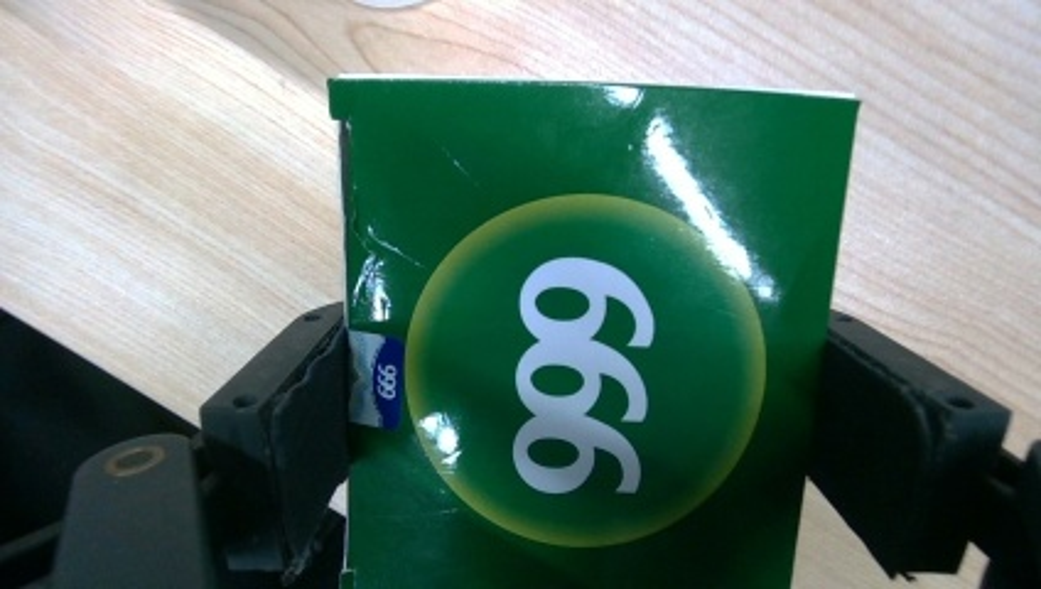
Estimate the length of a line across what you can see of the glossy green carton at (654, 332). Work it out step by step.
Physical size: about 7.2 cm
Endpoints: (353, 331), (824, 334)
Size in pixels = sqrt((824 - 353)^2 + (334 - 331)^2) = 471 px
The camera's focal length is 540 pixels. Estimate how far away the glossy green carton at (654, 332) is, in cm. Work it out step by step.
Distance from the camera = focal length * physical size / size in pixels = 540 * 7.2 / 471 = 8.3 cm
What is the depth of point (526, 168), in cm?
7.7
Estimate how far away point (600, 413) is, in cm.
8.2
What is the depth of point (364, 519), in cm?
8.7
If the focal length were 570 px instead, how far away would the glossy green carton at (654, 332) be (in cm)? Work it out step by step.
Distance from the camera = focal length * physical size / size in pixels = 570 * 7.2 / 471 = 8.7 cm
